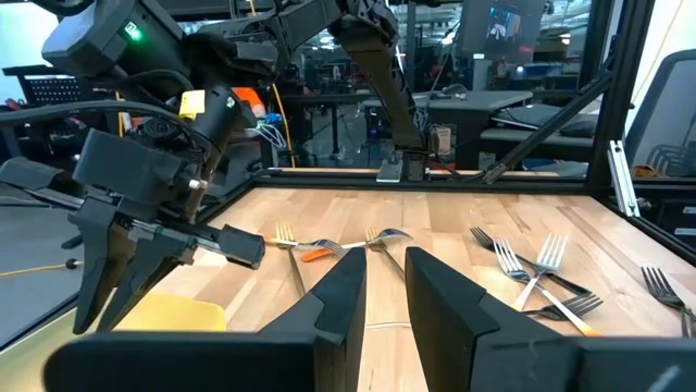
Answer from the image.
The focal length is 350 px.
What side-to-side motion aligns the claw with the orange handle at (310, 256), in cm?
Answer:
About 6.8 centimetres left, I think.
